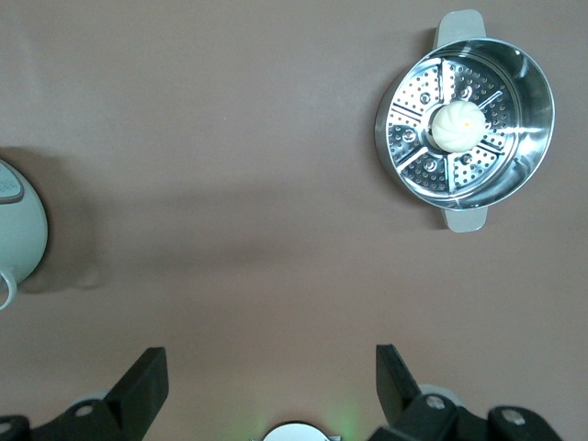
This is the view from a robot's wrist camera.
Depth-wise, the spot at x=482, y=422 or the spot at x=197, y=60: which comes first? The spot at x=482, y=422.
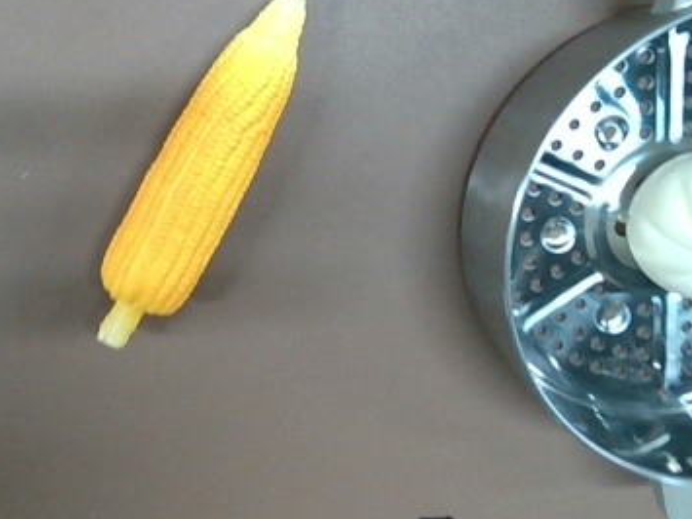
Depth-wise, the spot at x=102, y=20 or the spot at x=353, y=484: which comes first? The spot at x=102, y=20.
